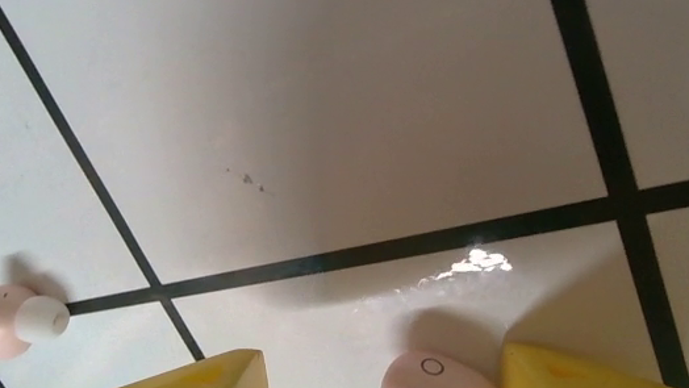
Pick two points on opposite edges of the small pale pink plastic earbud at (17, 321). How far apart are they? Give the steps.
Actual span: about 1.7 cm
Opposite edges: (0, 286), (29, 345)
Span in pixels = sqrt((29 - 0)^2 + (345 - 286)^2) = 66 px
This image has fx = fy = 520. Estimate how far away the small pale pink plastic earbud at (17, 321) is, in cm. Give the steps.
Depth = focal length * actual span / span in pixels = 520 * 1.7 / 66 = 13.4 cm
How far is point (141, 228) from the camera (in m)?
0.113
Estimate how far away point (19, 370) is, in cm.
16.4
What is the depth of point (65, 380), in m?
0.156
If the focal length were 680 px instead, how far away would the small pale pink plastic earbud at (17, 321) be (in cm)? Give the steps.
Depth = focal length * actual span / span in pixels = 680 * 1.7 / 66 = 17.5 cm
